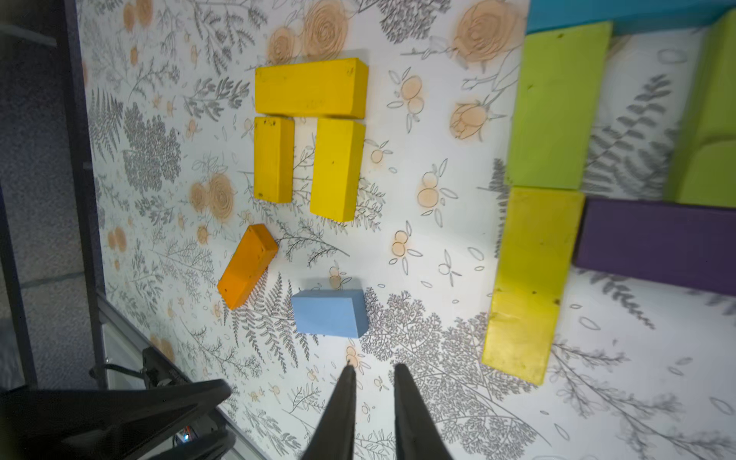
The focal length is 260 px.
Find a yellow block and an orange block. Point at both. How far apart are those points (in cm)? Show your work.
Yellow block: at (545, 211), depth ≈ 11.5 cm
Orange block: at (257, 250), depth ≈ 21.9 cm
Offset across the image ≈ 17.6 cm
Depth offset = 21.9 − 11.5 = 10.4 cm
Total distance = √(offset across the image² + depth offset²) = √(17.6² + 10.4²) = 20.4 cm
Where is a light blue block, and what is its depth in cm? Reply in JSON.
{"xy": [328, 312], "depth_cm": 18.8}
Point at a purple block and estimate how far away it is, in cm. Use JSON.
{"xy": [668, 243], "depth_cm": 9.7}
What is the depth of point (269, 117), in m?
0.19
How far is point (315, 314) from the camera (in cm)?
19.4
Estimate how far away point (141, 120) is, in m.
0.32
